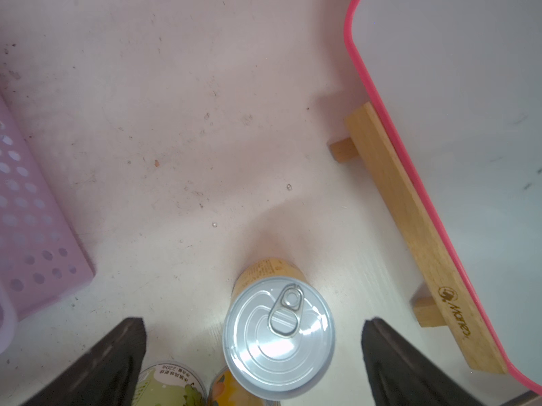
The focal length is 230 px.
Give the depth of the point at column 214, row 112 relative to the camera. Answer in inches. Answer in JSON.
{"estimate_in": 8.6}
I'd like the distance from the camera to the point at column 190, row 287. Answer in inches. Answer in JSON.
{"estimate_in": 8.2}
What's the depth of the point at column 281, row 225 in this frame (inches)? Answer in JSON.
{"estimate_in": 8.5}
